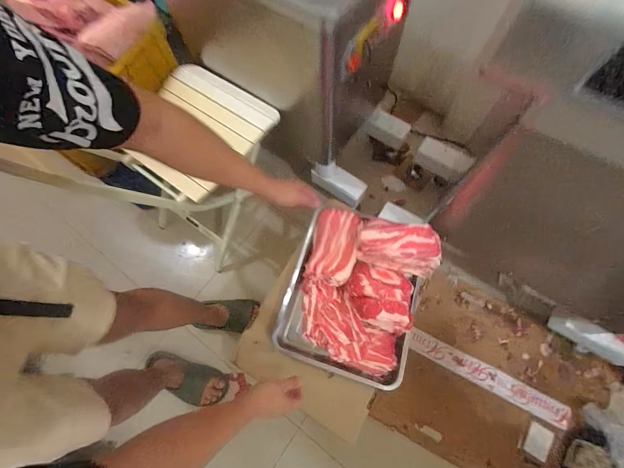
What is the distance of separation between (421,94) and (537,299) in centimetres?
101.7

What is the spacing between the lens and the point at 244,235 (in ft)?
3.959

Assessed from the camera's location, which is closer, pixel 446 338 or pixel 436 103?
pixel 446 338

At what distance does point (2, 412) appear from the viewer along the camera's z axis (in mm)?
420

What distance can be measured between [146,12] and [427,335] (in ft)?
4.706

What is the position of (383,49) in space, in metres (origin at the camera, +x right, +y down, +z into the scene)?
(0.194, -0.501, 0.771)

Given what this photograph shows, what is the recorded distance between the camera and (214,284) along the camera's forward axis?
1.156 m

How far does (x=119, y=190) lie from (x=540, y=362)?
1422mm

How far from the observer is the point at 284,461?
3.337 feet

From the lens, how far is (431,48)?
1.205 metres

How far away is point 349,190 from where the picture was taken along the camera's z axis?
107.3 cm

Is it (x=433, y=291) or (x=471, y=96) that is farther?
(x=471, y=96)

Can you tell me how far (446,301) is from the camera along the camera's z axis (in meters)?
1.108

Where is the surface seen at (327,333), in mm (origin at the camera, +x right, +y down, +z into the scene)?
(39, 257, 734)

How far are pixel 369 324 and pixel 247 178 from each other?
0.492 metres

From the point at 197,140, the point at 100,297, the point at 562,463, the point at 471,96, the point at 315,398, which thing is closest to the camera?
the point at 197,140

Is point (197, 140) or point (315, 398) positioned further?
point (315, 398)

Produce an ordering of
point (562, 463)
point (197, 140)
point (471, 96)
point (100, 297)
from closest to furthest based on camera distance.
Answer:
point (197, 140) < point (100, 297) < point (562, 463) < point (471, 96)

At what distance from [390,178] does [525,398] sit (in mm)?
963

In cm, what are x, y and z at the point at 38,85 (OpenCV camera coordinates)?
(-22.4, -12.2, 23.3)

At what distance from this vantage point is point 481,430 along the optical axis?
0.965m

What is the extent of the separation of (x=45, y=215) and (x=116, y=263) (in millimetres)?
326

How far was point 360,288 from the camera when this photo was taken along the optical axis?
0.748 meters
